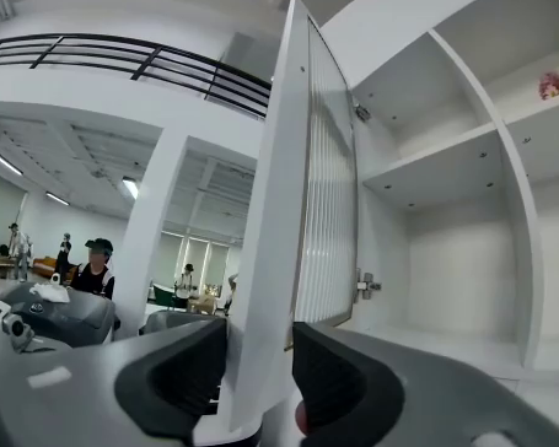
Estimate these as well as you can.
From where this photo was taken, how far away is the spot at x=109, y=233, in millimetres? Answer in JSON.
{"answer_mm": 4112}
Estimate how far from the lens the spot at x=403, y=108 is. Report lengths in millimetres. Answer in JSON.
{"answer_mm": 481}
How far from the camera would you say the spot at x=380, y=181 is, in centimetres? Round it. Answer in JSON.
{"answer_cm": 36}
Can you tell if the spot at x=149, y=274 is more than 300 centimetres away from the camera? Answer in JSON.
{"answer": false}
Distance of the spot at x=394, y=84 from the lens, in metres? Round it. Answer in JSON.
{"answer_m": 0.41}
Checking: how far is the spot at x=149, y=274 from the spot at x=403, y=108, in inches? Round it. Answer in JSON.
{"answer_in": 61}
